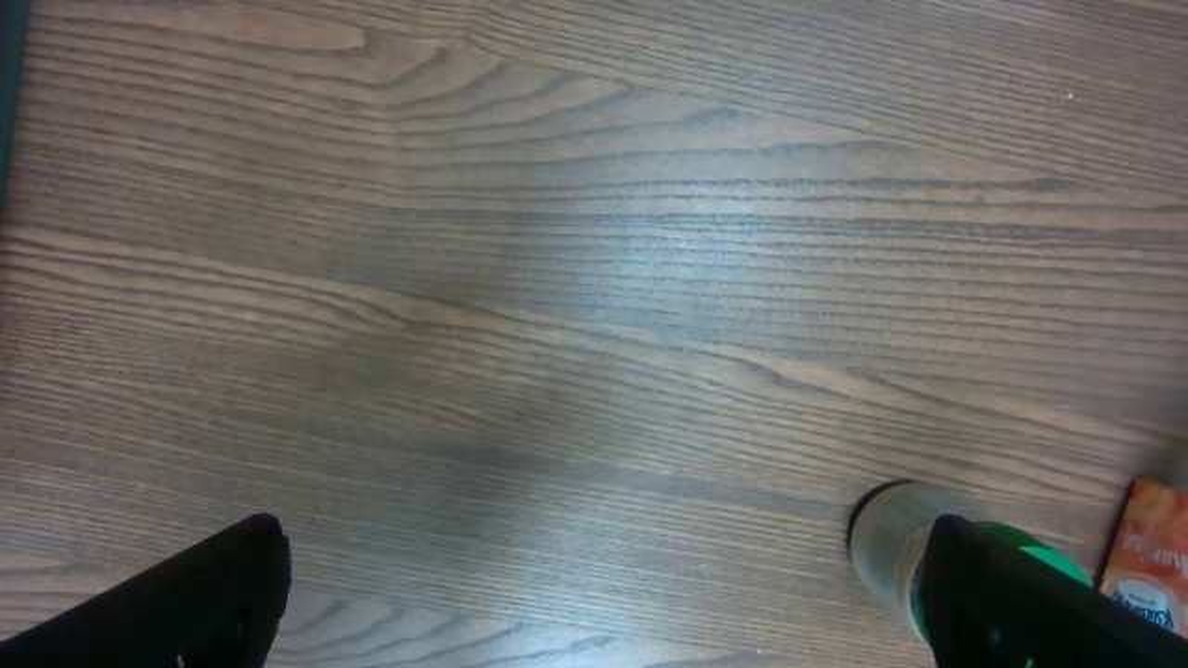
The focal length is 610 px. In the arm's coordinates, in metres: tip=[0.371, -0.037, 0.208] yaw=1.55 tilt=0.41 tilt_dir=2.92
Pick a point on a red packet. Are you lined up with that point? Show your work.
Red packet: at (1144, 578)
Where the gripper would land: (559, 377)
Gap right in the image ≈ 0.306 m
Gap up in the image ≈ -0.104 m
Image right, in the arm's axes = (cos(yaw), sin(yaw)) = (cos(1.55), sin(1.55)) = (0.021, 1.000)
Image up, in the arm's axes = (-sin(yaw), cos(yaw)) = (-1.000, 0.021)
Move = gap right × image right + gap up × image up = 0.306 × (0.021, 1.000) + (-0.104) × (-1.000, 0.021) = (0.110, 0.304) m
New position = tip + move = (0.371, -0.037) + (0.110, 0.304) = (0.481, 0.267) m
Distance to move = √(0.110² + 0.304²) = 0.323 m
Lined up (within 0.02 m)? 0.323 ≥ 0.02, so no
